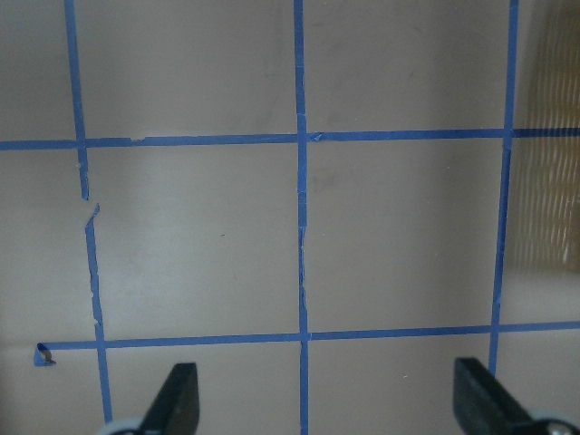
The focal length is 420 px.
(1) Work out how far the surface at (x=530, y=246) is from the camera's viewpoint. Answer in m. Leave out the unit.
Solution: 0.508
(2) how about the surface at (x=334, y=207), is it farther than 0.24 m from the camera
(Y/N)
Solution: Y
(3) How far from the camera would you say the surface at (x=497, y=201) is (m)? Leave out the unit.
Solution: 0.497
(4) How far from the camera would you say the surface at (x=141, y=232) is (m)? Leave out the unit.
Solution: 0.483
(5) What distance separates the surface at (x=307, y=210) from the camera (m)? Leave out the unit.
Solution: 0.488
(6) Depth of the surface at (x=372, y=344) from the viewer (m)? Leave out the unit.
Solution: 0.521
